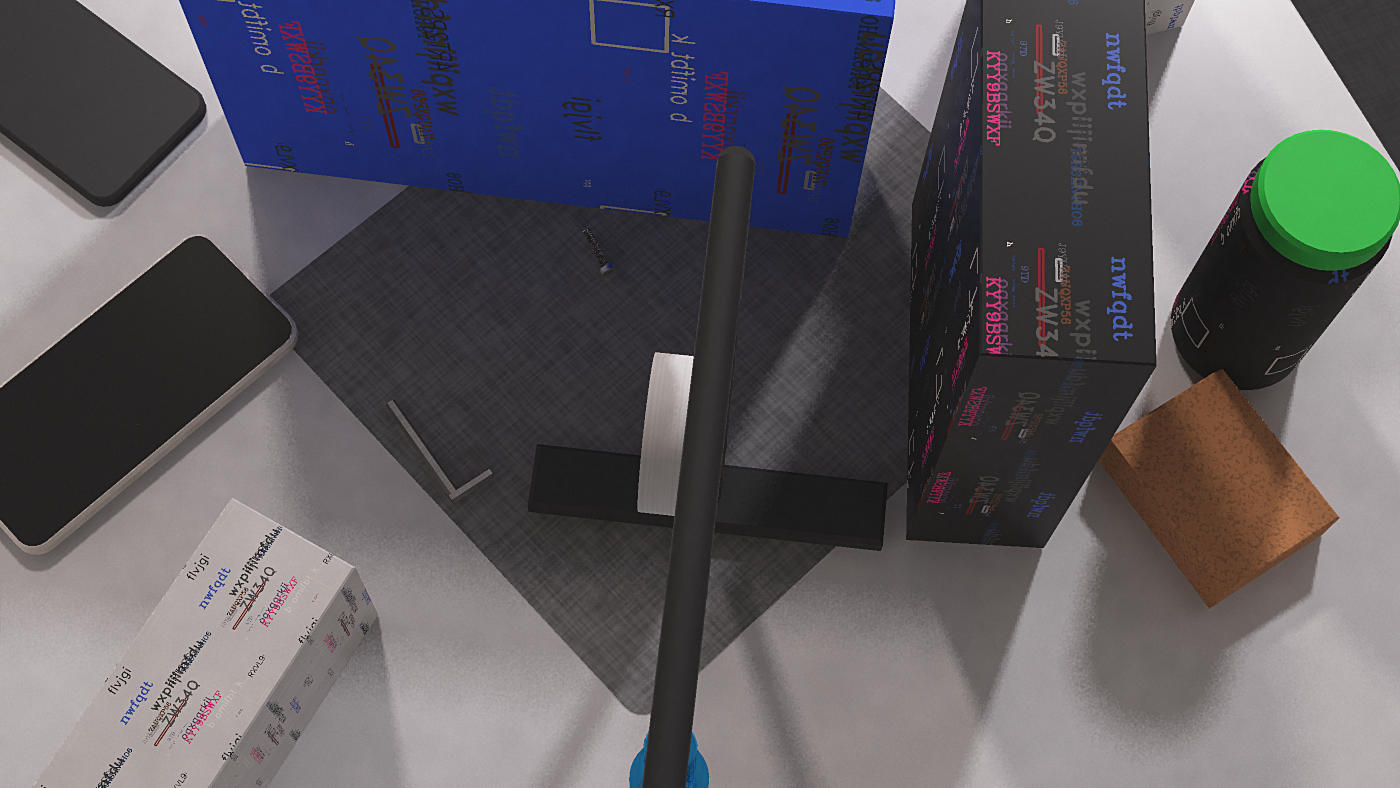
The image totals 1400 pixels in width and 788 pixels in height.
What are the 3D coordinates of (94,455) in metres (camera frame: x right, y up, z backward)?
(-0.273, -0.028, -0.898)

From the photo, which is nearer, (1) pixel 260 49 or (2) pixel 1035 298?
(2) pixel 1035 298

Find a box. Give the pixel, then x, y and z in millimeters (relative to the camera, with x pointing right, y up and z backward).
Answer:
[1216, 487], at (230, -42, -886)

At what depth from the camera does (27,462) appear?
2.939 ft

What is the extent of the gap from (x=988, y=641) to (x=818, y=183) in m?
0.220

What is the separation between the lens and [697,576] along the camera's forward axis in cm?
55.1

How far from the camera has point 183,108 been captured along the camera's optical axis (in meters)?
0.965

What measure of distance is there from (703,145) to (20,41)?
1.156 feet

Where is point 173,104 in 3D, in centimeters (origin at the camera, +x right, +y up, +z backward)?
(-25.6, 14.1, -96.5)

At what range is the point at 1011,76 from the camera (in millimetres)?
740

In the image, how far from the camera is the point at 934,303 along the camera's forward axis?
844mm

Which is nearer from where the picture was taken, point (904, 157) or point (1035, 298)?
point (1035, 298)

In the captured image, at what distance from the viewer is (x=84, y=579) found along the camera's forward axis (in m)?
0.885

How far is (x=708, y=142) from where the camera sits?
88.4 centimetres

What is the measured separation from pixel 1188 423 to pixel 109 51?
54.7 centimetres

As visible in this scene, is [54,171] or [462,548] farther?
[54,171]

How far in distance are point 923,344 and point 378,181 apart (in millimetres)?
279

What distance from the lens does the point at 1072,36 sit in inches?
29.39
